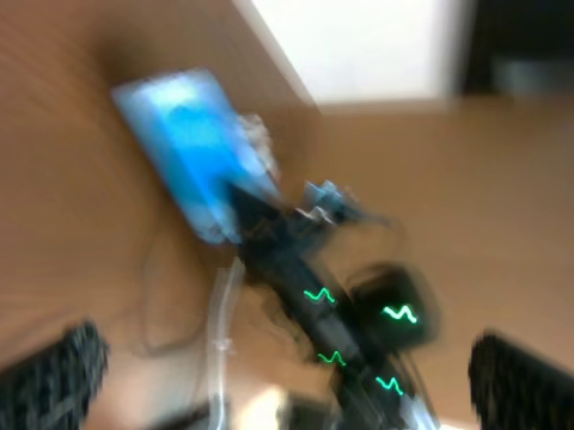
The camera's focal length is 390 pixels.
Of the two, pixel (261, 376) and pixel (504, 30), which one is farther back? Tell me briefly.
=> Probably pixel (261, 376).
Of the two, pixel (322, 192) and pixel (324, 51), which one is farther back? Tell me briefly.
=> Probably pixel (324, 51).
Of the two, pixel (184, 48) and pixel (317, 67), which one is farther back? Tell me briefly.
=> Probably pixel (317, 67).
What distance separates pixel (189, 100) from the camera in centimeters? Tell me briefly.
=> 35.6 cm.
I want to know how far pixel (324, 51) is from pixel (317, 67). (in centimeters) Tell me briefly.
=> It comes to 6.6 cm.
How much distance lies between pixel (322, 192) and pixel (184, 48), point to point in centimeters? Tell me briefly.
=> Approximately 31.9 cm.
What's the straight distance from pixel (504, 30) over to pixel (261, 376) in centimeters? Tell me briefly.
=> That's roughly 89.7 cm.
